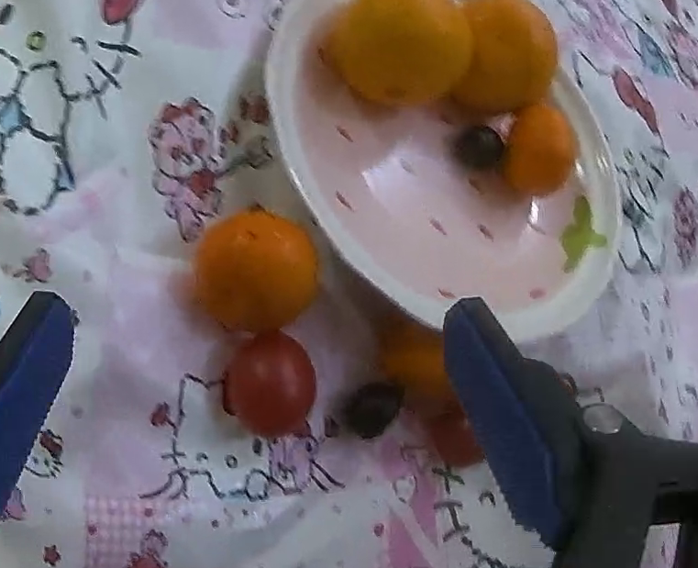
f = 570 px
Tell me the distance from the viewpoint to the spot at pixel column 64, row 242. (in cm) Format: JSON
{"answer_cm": 17.2}
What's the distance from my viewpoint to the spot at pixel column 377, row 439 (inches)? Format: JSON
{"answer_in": 9.0}
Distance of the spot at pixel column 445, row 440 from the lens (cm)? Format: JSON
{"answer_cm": 23.2}
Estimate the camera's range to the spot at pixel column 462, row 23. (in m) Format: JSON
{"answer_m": 0.226}
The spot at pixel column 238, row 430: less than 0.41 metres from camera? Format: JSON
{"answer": true}
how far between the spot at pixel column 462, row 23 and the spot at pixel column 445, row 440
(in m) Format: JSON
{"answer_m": 0.179}
